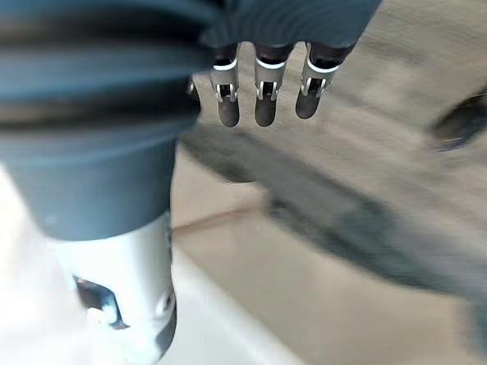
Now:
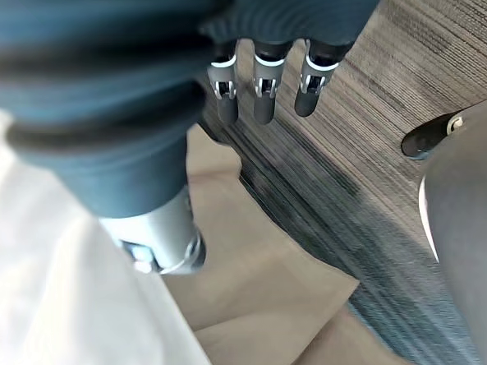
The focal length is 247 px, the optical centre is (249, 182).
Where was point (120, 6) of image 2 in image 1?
on the gripper
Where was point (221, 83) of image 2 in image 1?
on the gripper
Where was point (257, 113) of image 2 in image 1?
on the gripper
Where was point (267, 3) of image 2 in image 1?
on the gripper
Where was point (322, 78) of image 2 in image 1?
on the gripper
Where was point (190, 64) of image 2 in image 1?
on the gripper
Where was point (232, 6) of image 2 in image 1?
on the gripper
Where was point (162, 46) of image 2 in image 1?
on the gripper
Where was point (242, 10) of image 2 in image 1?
on the gripper
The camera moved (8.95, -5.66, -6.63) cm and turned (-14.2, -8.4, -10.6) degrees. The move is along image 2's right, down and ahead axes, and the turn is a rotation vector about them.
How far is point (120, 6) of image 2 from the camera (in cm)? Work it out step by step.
In image 1: it moves with the camera, so can't triangulate
Depth ~ 4.0 cm
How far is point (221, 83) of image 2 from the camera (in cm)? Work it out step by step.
In image 1: it moves with the camera, so can't triangulate
Depth ~ 15.1 cm
